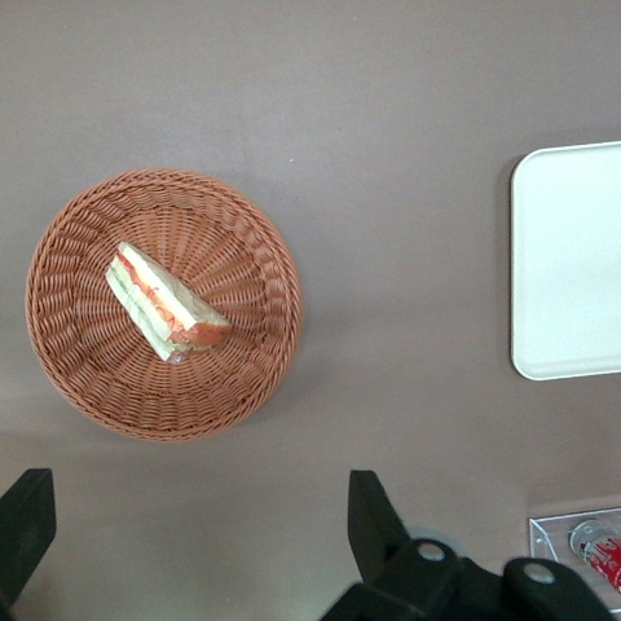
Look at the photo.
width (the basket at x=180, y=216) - 0.29 m.
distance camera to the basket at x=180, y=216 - 0.55 m.
